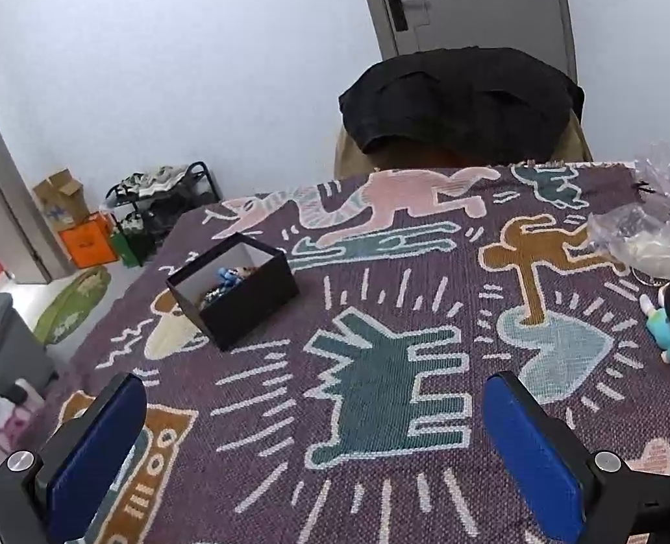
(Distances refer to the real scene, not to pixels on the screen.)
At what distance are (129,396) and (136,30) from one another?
7.128ft

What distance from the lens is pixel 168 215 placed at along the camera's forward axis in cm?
203.1

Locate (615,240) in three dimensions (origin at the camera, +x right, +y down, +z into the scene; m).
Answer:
(0.291, -0.030, 0.339)

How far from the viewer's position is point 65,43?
1.626m

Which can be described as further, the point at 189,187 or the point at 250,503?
the point at 189,187

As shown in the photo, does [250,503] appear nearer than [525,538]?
No

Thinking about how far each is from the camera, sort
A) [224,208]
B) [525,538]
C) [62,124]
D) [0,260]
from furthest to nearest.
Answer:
1. [0,260]
2. [62,124]
3. [224,208]
4. [525,538]

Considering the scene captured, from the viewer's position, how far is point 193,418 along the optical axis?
0.349m

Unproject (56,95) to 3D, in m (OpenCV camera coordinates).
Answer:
(-1.698, -1.081, 1.836)

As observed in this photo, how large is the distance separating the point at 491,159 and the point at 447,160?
4.60 inches

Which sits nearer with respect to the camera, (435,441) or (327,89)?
(435,441)

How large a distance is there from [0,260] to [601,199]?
385.0cm

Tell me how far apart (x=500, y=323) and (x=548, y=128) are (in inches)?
18.68

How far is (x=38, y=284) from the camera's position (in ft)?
8.350

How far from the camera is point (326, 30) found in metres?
1.535

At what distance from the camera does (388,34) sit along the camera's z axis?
1500 millimetres

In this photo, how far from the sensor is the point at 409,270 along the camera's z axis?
45.4 cm

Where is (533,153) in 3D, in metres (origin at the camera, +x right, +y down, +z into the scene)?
(0.363, -0.212, 0.641)

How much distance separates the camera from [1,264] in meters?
2.748

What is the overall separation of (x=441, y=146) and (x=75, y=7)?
2.145 m

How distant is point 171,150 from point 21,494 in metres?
2.244

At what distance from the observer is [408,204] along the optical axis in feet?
1.876

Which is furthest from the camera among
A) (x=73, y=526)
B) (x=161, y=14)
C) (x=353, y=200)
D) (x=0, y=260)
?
(x=0, y=260)
